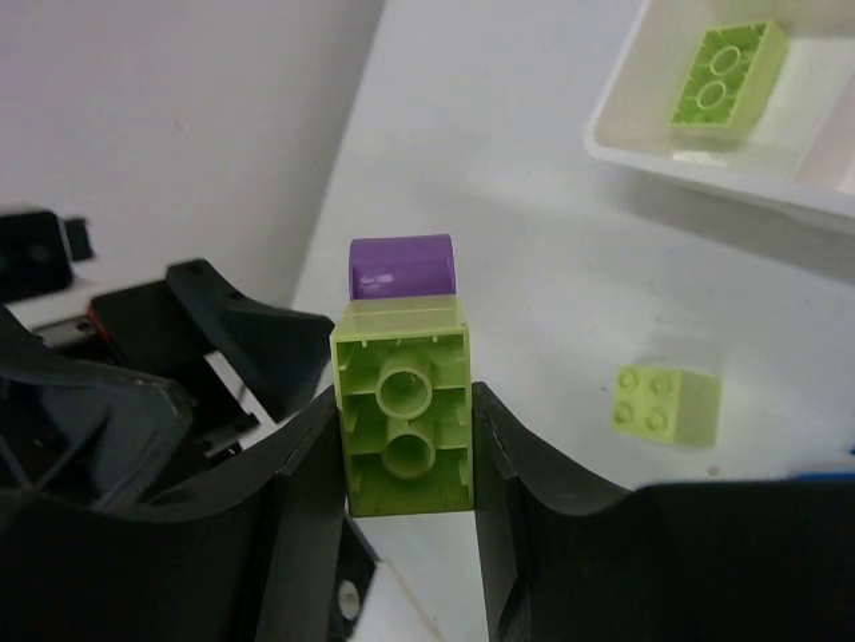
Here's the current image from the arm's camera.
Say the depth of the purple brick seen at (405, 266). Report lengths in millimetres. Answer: 160 millimetres
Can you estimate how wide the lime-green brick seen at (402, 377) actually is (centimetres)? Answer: 3.1 centimetres
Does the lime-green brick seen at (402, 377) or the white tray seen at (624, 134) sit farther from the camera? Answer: the white tray
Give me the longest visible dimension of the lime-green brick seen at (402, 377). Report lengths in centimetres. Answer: 5.7 centimetres
